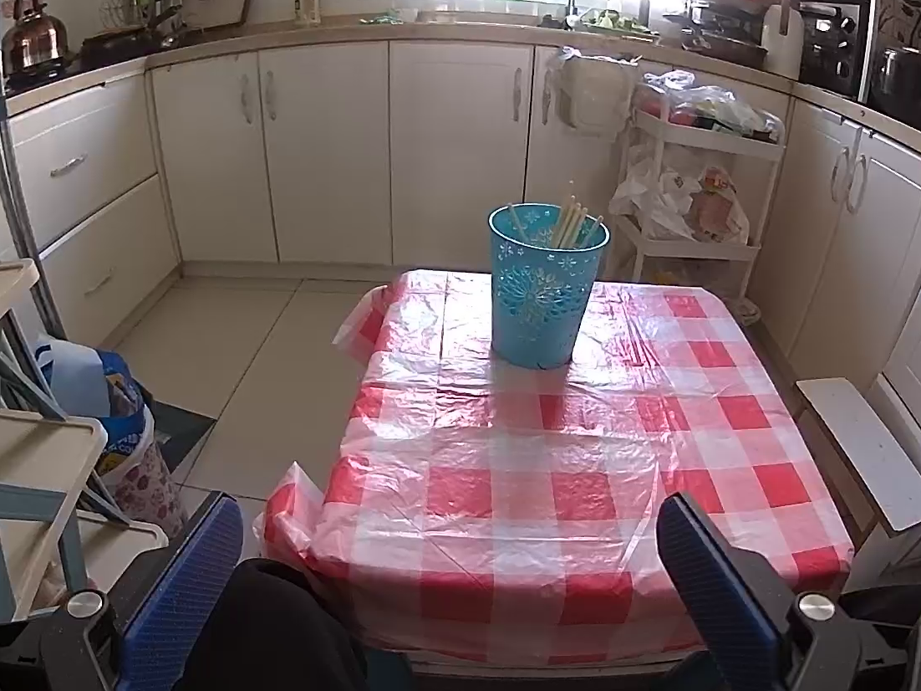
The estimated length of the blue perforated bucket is 7.8 inches.
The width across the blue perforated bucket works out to 4.4 inches.
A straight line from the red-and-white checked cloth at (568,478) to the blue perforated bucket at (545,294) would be 7.5 inches long.
